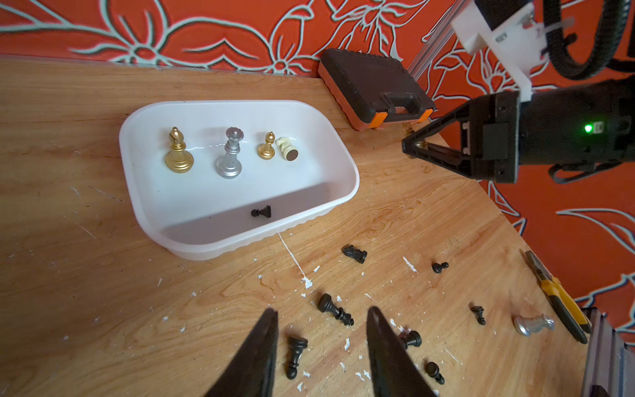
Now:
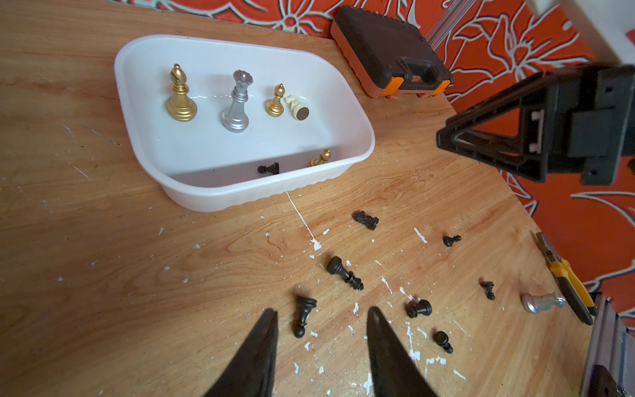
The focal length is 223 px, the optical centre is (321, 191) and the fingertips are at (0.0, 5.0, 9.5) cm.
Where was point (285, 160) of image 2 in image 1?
[276, 202]
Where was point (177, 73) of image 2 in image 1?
[175, 135]
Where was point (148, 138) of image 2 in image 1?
[148, 193]
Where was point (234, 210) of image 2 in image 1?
[228, 255]
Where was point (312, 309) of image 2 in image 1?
[304, 349]
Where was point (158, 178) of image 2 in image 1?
[156, 240]
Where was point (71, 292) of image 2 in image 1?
[76, 349]
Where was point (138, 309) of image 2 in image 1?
[138, 361]
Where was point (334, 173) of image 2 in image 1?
[323, 212]
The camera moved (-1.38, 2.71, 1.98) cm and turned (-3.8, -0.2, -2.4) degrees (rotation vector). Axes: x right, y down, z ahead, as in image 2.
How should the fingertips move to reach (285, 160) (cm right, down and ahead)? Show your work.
Match in image 1: (276, 202)
Lens distortion: small, but non-square pixels can throw off triangulation
Estimated depth ≈ 28.3 cm
Right of the camera ≈ -4.5 cm
Down from the camera ≈ -3.7 cm
Offset = (right, down, depth) - fingertips = (-4.5, -3.7, 28.3) - (0.0, 5.0, 9.5) = (-4.5, -8.7, 18.8) cm
If I closed now, would that point be between the fingertips? no
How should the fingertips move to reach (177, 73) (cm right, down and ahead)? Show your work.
Match in image 1: (175, 135)
Lens distortion: small, but non-square pixels can throw off triangulation
Estimated depth ≈ 20.9 cm
Right of the camera ≈ -13.6 cm
Down from the camera ≈ -10.4 cm
Offset = (right, down, depth) - fingertips = (-13.6, -10.4, 20.9) - (0.0, 5.0, 9.5) = (-13.6, -15.4, 11.4) cm
If I closed now, would that point be between the fingertips? no
